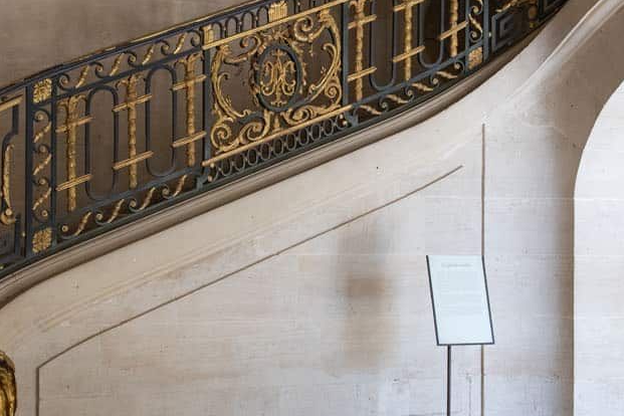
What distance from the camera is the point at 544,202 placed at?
5604 mm

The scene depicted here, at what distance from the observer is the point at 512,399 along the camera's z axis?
18.4 feet

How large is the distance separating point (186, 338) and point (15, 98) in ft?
4.44

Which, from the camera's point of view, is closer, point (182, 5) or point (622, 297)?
point (622, 297)

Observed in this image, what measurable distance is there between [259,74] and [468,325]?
157cm

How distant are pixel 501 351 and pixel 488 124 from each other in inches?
47.9

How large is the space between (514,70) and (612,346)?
5.15ft

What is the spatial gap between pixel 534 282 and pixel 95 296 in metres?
2.41

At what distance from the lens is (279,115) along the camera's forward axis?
5.13m

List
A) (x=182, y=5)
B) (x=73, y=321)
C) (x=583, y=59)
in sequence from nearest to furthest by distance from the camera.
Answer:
(x=73, y=321) < (x=583, y=59) < (x=182, y=5)

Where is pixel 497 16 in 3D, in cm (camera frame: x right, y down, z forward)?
(99, -103, 562)

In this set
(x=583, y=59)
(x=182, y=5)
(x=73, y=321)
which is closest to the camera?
(x=73, y=321)

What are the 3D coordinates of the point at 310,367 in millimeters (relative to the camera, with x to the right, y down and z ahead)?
(-10, 790, 5091)

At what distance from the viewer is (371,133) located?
5216mm

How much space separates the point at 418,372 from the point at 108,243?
178 centimetres

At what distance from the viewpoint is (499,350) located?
5.59 metres

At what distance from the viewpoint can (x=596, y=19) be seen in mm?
5274

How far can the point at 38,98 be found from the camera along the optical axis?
4489 millimetres

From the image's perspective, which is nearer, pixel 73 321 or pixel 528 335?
pixel 73 321

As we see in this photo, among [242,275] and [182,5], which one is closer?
[242,275]

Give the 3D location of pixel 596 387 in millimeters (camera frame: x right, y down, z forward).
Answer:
(1502, 954, 5589)

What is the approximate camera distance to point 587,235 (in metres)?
5.59

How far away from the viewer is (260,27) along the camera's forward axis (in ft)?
16.2
